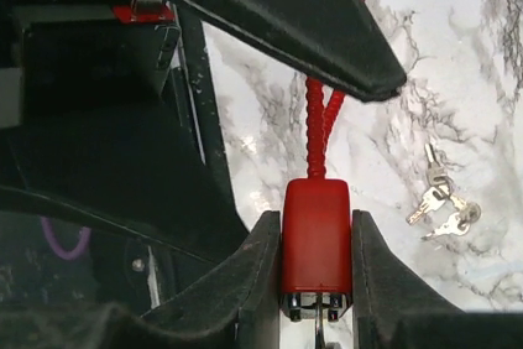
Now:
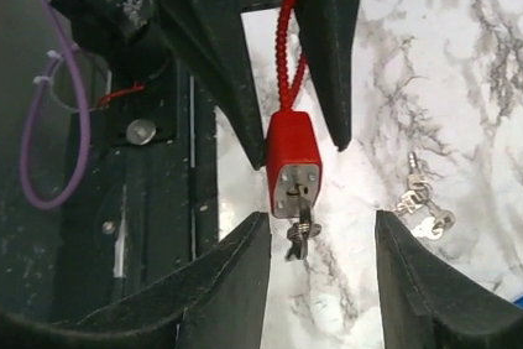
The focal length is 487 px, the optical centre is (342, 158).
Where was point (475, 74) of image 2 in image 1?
[486, 45]
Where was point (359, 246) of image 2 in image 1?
hidden
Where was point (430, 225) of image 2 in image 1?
[456, 221]
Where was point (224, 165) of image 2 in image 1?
[238, 184]
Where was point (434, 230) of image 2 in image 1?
[461, 226]
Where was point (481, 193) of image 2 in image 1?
[506, 179]
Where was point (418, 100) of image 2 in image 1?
[428, 84]
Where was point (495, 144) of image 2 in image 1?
[515, 121]
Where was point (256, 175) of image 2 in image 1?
[272, 190]
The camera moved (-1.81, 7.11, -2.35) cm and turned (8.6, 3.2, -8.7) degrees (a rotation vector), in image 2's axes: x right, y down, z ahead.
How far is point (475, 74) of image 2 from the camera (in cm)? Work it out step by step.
Same point in image 1: (486, 45)
Lens distortion: small
Without the rotation = (486, 45) rotated by (-8.6, -3.2, 8.7) degrees = (464, 141)
Parallax in y = 141 − 74 = 67 px
Pixels from centre = 141 − 158 = -17 px
Depth = (focal length × move down − pixels from centre × move ahead) ÷ parallax = (487 × 7.11 − (-17) × (-2.35)) ÷ 67 = (3462.57 − 39.95) ÷ 67 = 3422.62 ÷ 67 = 51.1 cm
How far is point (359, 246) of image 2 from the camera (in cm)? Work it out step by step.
Same point in image 1: hidden, so can't triangulate
Depth ≈ 44.3 cm
